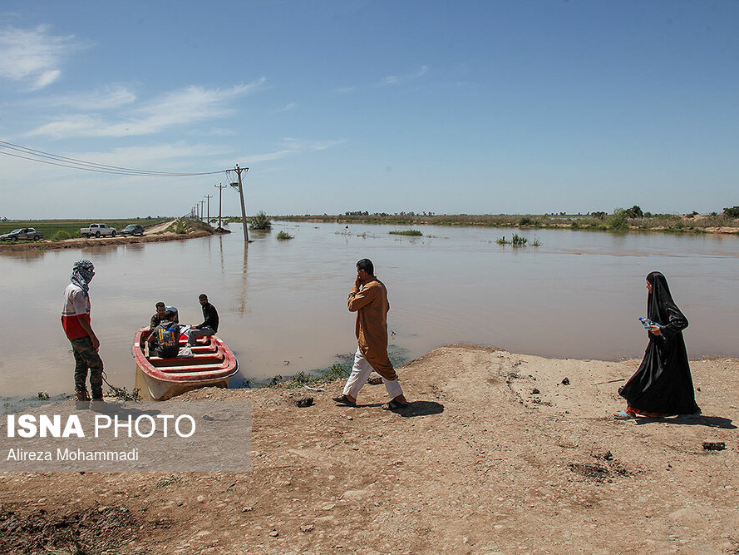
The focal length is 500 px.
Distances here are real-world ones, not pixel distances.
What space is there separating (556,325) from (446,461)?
9.29 meters

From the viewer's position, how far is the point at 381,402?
19.3 ft

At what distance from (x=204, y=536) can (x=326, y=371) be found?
547cm

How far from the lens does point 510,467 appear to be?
13.2 feet

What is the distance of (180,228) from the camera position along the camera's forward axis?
201 ft

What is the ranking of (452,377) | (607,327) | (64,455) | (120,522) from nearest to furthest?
1. (120,522)
2. (64,455)
3. (452,377)
4. (607,327)

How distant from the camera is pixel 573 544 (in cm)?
295

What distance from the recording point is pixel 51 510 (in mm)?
3338

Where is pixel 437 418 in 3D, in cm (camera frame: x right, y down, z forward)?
(72, 149, 530)

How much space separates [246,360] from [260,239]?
45798 millimetres

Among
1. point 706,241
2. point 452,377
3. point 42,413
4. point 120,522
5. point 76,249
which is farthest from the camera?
point 706,241

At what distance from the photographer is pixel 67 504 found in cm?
342

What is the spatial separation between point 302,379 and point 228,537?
15.3ft

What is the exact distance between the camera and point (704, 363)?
754 cm

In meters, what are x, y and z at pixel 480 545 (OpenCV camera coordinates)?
(0.67, 1.60, 2.99)

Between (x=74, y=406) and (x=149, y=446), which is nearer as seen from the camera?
(x=149, y=446)

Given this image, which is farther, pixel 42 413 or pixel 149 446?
pixel 42 413

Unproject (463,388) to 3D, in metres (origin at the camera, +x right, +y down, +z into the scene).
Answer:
(1.21, 1.42, 6.43)

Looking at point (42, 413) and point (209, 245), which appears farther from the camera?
point (209, 245)

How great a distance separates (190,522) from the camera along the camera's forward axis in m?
3.32

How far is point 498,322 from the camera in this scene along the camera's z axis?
1292cm

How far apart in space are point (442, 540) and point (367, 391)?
3.27 m

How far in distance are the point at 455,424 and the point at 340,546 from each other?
2.28m
